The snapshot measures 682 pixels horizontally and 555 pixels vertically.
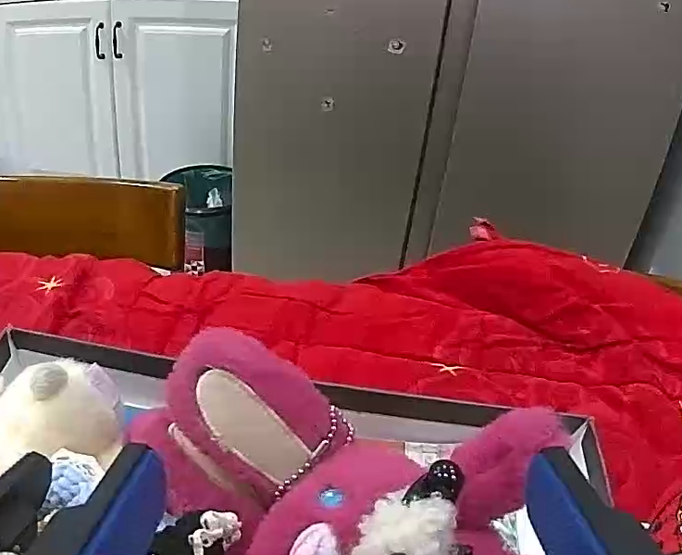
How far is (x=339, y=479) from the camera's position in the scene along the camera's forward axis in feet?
0.566

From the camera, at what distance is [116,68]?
146.5cm

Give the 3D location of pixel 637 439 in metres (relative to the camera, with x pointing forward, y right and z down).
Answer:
(0.286, 0.170, 0.092)

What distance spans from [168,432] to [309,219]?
3.368ft

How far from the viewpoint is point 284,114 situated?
109.8 centimetres

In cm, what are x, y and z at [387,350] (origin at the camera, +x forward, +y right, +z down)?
(34.4, 2.8, 4.5)

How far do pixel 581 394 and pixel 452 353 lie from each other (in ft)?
0.280

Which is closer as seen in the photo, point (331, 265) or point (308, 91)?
point (308, 91)

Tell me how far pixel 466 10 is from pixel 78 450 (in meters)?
0.971

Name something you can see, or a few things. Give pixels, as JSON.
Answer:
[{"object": "magenta rabbit", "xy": [353, 543]}]

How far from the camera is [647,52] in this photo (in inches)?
35.89

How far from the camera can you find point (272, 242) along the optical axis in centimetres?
128.1

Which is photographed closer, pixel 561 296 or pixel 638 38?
pixel 561 296

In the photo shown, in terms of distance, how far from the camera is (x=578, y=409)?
12.09 inches

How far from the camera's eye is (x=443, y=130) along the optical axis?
1080 mm

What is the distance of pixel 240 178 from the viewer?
119.6 cm

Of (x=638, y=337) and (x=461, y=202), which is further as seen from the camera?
(x=461, y=202)

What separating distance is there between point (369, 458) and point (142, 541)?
98mm
